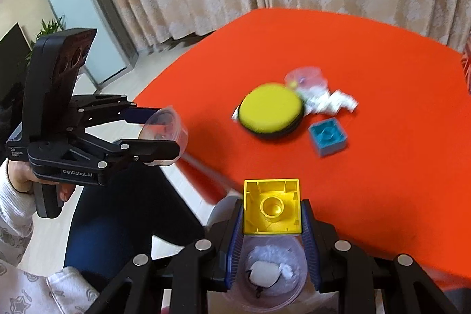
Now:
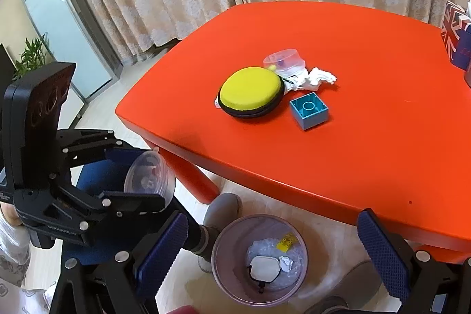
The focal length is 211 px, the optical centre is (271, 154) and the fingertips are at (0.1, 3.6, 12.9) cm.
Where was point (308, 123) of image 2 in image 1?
[325, 151]
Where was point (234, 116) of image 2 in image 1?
[253, 133]
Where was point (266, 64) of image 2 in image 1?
[288, 80]
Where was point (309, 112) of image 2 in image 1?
[327, 141]
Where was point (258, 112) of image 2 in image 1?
[277, 133]
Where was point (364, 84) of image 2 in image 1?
[382, 112]
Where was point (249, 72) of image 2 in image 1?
[271, 91]
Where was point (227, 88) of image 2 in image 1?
[248, 104]
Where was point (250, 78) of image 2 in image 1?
[272, 98]
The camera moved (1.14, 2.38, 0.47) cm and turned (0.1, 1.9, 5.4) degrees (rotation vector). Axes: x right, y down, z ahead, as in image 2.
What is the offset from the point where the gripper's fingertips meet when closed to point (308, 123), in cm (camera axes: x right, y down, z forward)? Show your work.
Same point in image 1: (325, 151)
Lens distortion: small
Without the rotation = (325, 151) rotated by (-0.1, -1.9, -5.4) degrees = (317, 147)
Parallax in y = 147 − 123 = 24 px
Pixels from centre = 147 − 154 = -7 px
Depth = (focal length × move down − pixels from centre × move ahead) ÷ parallax = (211 × 2.38 − (-7) × 0.47) ÷ 24 = (502.18 − (-3.29)) ÷ 24 = 505.47 ÷ 24 = 21.1 cm
Right of the camera = (x − centre x) × depth ÷ focal length = (308 − 271) × 21.1 ÷ 211 = 3.7 cm
Down from the camera = (y − centre y) × depth ÷ focal length = (123 − 154) × 21.1 ÷ 211 = -3.1 cm
From the fingertips = (right, down, depth) − fingertips = (3.7, -3.1, 21.1) − (0.1, 3.6, 12.9) = (3.6, -6.7, 8.2) cm
Would the fingertips close on that exact spot? no
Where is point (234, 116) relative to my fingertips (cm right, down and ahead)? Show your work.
Same point in image 1: (253, 133)
Lens distortion: too large to triangulate
Depth ≈ 23.4 cm
Right of the camera = (x − centre x) × depth ÷ focal length = (234 − 271) × 23.4 ÷ 211 = -4.1 cm
Down from the camera = (y − centre y) × depth ÷ focal length = (116 − 154) × 23.4 ÷ 211 = -4.2 cm
From the fingertips = (right, down, depth) − fingertips = (-4.1, -4.2, 23.4) − (0.1, 3.6, 12.9) = (-4.2, -7.8, 10.5) cm
Would the fingertips close on that exact spot? no
